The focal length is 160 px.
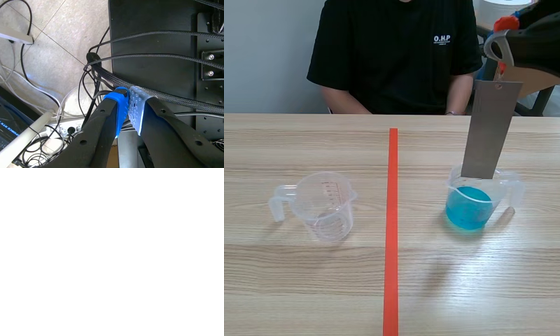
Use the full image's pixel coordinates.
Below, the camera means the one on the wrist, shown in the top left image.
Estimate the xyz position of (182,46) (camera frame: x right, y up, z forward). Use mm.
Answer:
(134, 71, 302)

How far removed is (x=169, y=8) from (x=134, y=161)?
31.0 centimetres

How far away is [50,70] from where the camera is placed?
78.0 cm

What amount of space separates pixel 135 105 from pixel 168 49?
0.738 feet

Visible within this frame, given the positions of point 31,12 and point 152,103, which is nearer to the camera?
point 152,103

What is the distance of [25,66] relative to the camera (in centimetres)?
77.0

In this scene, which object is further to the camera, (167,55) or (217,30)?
(217,30)

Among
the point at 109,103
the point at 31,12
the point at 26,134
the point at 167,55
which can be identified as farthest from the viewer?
the point at 31,12

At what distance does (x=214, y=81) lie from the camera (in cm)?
31.0

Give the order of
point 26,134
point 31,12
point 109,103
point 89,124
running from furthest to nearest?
point 31,12, point 26,134, point 109,103, point 89,124

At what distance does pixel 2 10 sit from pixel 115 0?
0.69 metres

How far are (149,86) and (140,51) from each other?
70 millimetres

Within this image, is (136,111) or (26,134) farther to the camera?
(26,134)

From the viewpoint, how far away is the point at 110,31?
298 mm

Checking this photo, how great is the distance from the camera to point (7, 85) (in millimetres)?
766

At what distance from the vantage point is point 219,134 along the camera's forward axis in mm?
337

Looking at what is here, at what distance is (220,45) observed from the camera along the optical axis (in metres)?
0.30

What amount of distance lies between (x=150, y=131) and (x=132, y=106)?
0.03m

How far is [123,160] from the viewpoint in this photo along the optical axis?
1.091 ft

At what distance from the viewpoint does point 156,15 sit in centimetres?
29.1

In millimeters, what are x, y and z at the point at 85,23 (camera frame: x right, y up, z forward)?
(-123, 283, 755)

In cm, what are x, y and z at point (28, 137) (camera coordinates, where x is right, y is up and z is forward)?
(-27.0, -17.4, 51.6)

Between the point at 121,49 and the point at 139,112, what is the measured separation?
0.21m
